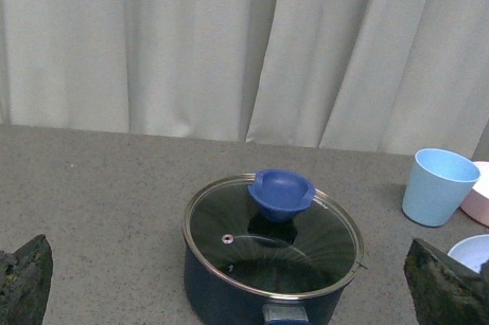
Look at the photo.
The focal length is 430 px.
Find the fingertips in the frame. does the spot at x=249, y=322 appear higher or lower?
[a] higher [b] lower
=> b
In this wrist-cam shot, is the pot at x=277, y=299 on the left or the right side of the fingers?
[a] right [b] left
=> a
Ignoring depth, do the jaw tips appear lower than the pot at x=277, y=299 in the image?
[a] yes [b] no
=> b
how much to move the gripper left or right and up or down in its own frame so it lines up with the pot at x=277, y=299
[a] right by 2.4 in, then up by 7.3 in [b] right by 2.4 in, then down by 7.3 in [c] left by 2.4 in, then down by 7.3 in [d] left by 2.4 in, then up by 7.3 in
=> b
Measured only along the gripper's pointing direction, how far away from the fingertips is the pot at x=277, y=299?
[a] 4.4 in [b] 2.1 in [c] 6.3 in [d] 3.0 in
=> c
